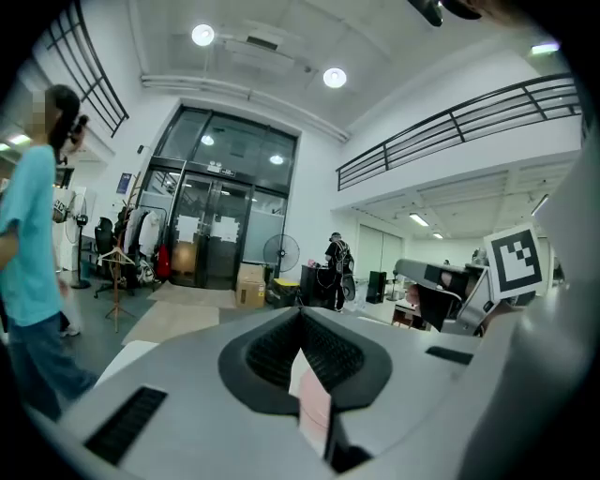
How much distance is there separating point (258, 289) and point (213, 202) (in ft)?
7.292

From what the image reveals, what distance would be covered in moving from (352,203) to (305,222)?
4.329ft

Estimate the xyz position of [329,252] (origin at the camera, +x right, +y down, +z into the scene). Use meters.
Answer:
(0.560, 0.268, 2.551)

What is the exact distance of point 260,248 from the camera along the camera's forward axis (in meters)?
3.504

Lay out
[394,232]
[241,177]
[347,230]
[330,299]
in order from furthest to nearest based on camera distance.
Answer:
[394,232], [347,230], [241,177], [330,299]

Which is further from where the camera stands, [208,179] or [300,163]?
[300,163]

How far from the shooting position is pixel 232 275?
10.306ft

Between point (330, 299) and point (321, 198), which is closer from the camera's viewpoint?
point (330, 299)

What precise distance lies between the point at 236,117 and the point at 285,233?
3775mm

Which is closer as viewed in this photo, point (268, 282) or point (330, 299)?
point (330, 299)

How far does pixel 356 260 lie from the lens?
4.607 meters

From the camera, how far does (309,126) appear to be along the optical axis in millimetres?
3806

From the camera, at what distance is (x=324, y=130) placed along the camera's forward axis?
3.899 metres

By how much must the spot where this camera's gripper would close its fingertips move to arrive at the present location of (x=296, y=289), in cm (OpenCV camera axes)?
(-4.7, 91.4, 248.0)

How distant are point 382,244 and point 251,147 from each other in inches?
227.53

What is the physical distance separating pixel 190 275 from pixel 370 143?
5.555m

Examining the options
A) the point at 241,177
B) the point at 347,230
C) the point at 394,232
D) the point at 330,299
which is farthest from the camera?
the point at 394,232

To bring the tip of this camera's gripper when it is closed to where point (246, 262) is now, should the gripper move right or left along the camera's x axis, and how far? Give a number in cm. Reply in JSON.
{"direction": "left", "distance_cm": 129.8}

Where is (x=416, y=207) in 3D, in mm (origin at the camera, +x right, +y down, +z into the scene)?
(3206, -827, 3182)

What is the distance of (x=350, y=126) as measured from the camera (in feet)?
12.120

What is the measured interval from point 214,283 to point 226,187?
7.606 feet

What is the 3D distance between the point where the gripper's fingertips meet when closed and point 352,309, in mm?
3579

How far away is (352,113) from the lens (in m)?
3.291

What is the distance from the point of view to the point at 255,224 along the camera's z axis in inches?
136.59

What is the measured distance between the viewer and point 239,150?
333.0 centimetres

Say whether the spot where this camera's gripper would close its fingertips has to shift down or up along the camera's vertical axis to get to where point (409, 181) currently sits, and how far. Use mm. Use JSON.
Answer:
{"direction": "up", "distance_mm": 1057}

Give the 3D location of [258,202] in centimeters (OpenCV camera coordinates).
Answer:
(-103.7, -92.3, 351.0)
